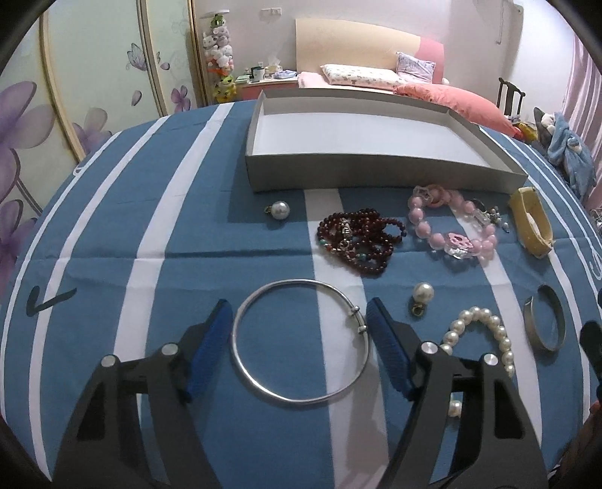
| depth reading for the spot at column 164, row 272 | 13.5 cm |
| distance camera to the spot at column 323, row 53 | 148.9 cm |
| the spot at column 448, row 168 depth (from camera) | 16.6 cm |
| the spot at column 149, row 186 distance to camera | 19.7 cm |
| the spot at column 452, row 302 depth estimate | 12.1 cm |
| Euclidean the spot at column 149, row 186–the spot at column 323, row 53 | 208.2 cm |
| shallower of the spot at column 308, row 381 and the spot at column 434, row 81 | the spot at column 308, row 381 |
